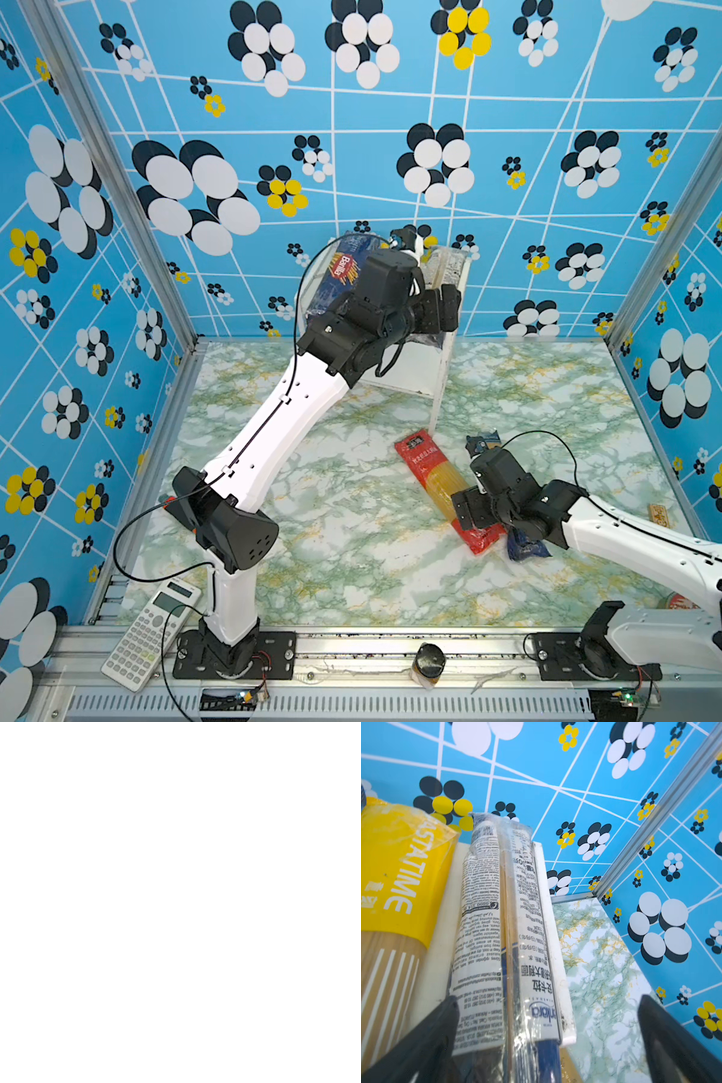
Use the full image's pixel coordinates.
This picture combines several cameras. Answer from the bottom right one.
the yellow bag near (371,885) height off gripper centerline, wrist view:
Up 2.7 centimetres
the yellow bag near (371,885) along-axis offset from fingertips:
6.8 centimetres
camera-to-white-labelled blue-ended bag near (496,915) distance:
15.4 centimetres
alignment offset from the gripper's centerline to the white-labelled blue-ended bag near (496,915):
Left 3.7 centimetres and up 0.2 centimetres
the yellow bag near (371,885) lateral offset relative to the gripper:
Left 12.2 centimetres
